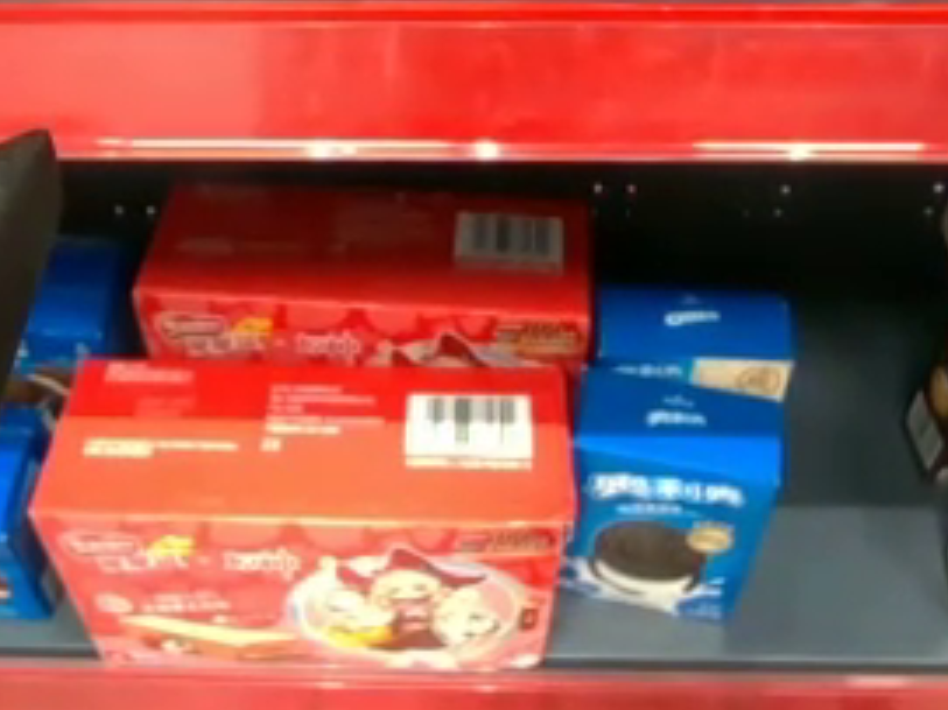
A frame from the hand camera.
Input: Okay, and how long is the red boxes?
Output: 23.6 cm
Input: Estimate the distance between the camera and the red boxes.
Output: 50.4 cm
